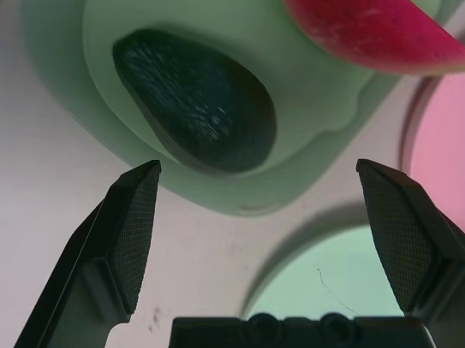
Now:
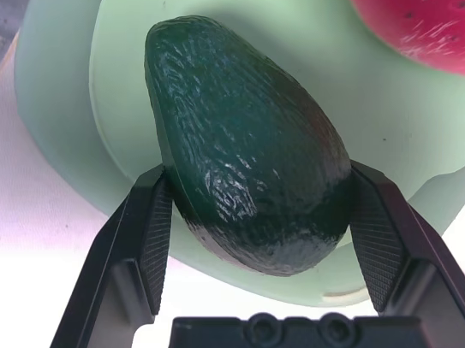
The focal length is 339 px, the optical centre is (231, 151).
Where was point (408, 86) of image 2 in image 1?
[314, 65]
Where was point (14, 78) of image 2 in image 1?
[17, 10]
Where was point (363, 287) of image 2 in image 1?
[268, 203]
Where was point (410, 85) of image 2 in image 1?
[315, 64]
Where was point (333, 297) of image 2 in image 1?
[248, 210]
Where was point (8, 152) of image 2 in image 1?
[5, 71]
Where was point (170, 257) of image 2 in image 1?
hidden
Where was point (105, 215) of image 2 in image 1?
[82, 132]
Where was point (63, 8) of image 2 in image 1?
out of view
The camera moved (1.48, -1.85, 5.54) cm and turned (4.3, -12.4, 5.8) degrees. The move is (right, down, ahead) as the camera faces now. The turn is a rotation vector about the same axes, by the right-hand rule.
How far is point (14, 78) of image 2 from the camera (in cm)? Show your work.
In image 1: (17, 10)
Lens distortion: small
Without the rotation = (17, 10) rotated by (-4.3, 12.4, -5.8) degrees = (102, 68)
Disparity in x = 102 − 14 = 88 px
Pixels from centre = 102 − 231 = -129 px
Depth = (focal length × move right − pixels from centre × move ahead) ÷ disparity = (339 × 1.48 − (-129) × 5.54) ÷ 88 = (501.72 − (-714.66)) ÷ 88 = 1216.38 ÷ 88 = 13.8 cm
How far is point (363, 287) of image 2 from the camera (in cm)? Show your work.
In image 1: (268, 203)
Lens distortion: small
Without the rotation = (268, 203) rotated by (-4.3, 12.4, -5.8) degrees = (353, 225)
Disparity in y = 225 − 287 = -62 px
Pixels from centre = 225 − 151 = 74 px
Depth = (focal length × move down − pixels from centre × move ahead) ÷ disparity = (339 × (-1.85) − 74 × 5.54) ÷ (-62) = (-627.15 − 409.96) ÷ (-62) = -1037.11 ÷ (-62) = 16.7 cm
